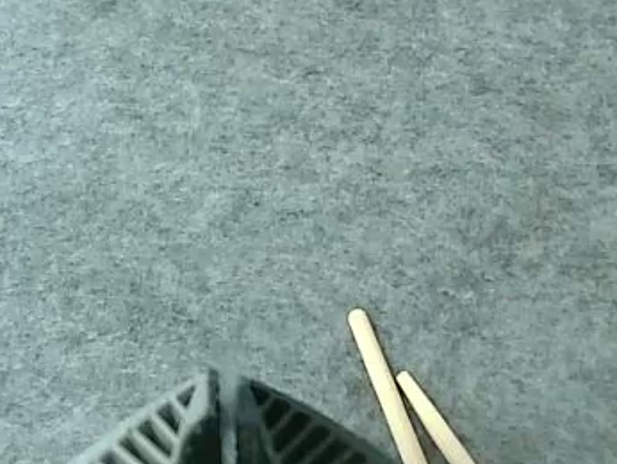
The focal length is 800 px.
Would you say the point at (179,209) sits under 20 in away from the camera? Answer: Yes
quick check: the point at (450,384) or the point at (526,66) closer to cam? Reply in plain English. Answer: Should be the point at (450,384).
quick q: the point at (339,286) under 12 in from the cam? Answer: Yes
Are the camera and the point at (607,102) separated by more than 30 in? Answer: No
